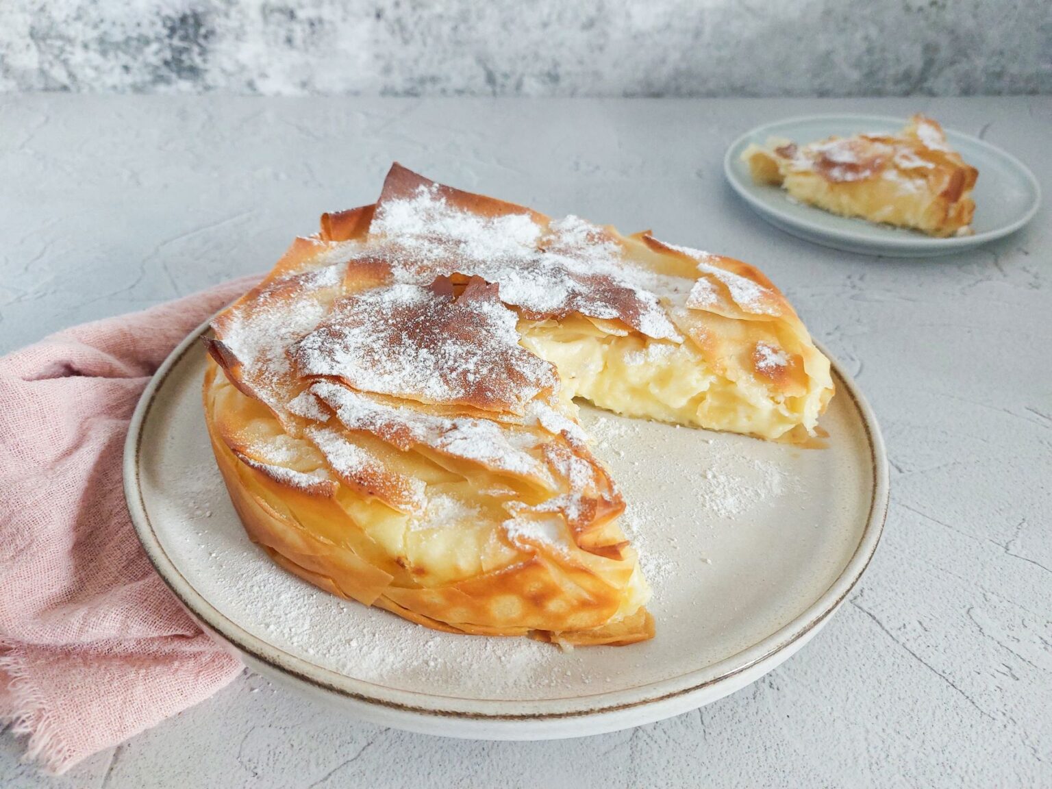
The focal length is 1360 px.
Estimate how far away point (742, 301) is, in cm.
54.9
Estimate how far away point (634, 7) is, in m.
0.938
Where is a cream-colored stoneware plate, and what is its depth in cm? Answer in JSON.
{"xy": [682, 521], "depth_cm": 51.0}
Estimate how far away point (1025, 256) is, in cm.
75.7
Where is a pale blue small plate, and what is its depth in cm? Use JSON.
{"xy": [869, 238], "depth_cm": 72.0}
